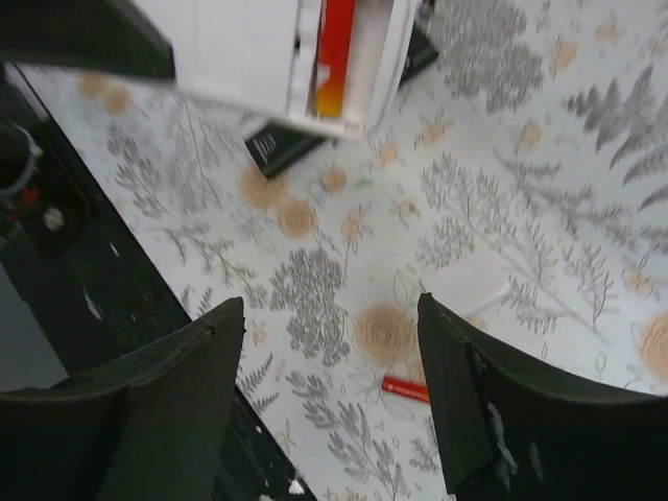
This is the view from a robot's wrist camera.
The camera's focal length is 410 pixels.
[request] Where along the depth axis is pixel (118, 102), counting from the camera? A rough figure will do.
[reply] 372 mm
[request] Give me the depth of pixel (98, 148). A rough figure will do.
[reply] 371 mm
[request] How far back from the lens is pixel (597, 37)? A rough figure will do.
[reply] 262 mm
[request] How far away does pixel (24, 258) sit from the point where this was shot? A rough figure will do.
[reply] 381 mm
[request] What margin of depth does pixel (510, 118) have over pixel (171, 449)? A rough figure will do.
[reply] 186 mm
